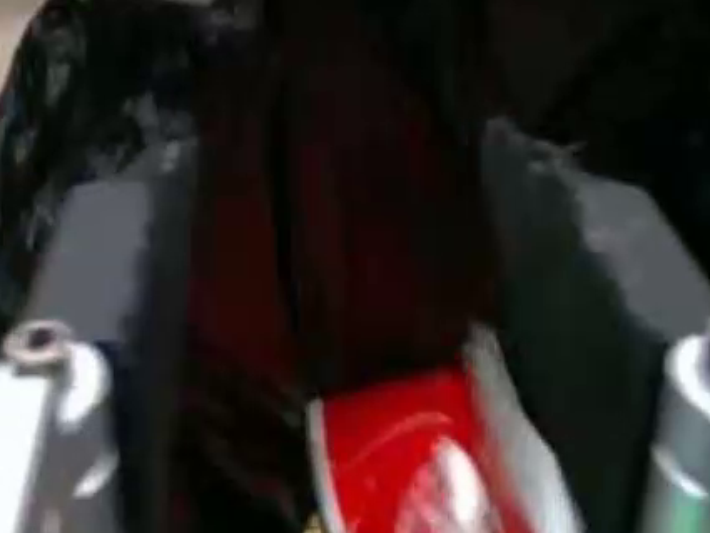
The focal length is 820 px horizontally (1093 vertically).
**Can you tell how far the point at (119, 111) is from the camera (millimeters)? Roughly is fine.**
226

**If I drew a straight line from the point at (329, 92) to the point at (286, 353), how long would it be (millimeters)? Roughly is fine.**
104

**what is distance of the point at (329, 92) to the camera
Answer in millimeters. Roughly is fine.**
292

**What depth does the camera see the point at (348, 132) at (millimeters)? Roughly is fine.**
303

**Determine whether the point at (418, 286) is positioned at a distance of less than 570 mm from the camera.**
Yes.

